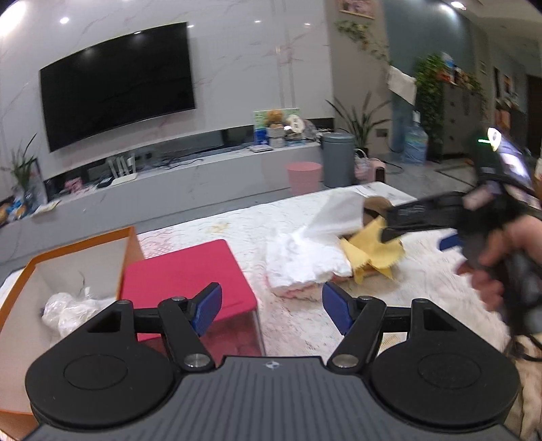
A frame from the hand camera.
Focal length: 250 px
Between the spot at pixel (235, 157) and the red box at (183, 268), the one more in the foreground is the red box at (183, 268).
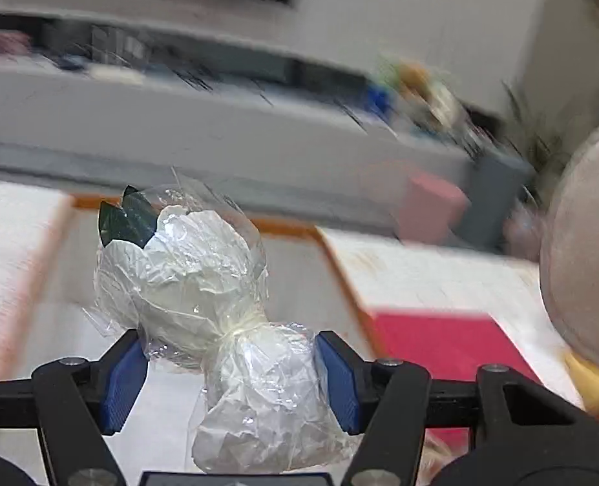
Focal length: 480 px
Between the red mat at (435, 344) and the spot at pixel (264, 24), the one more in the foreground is the red mat at (435, 344).
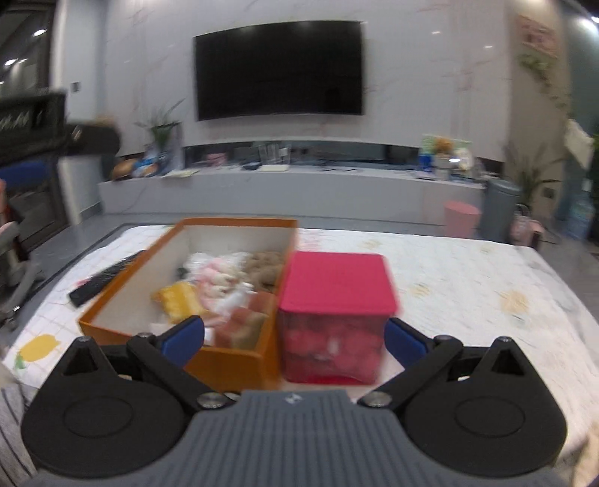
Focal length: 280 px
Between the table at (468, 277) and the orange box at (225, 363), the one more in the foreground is the orange box.
